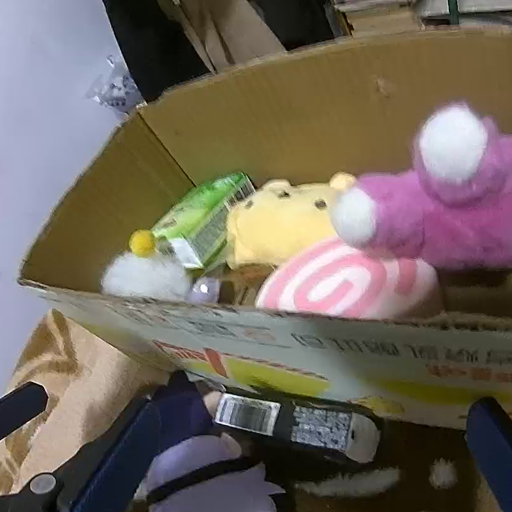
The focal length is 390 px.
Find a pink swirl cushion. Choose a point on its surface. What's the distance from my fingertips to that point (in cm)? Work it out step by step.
Where the fingertips would meet: pixel (316, 400), depth ≈ 12.9 cm
Pink swirl cushion: pixel (347, 284), depth ≈ 15.1 cm
Forward = object depth - fingertip depth = 15.1 - 12.9 = 2.2 cm
Right of the fingertips ≈ 1.2 cm
Down from the fingertips ≈ -4.0 cm
Distance = √(forward² + right² + down²) = √(2.2² + 1.2² + (-4.0)²) = 4.7 cm
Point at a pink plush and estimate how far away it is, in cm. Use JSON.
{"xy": [454, 202], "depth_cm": 11.2}
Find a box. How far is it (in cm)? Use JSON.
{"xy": [379, 360], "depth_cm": 9.9}
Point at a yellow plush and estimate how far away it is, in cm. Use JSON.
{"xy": [278, 221], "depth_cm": 20.6}
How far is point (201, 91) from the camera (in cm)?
20.3
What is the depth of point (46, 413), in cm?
30.4
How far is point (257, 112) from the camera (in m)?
0.21
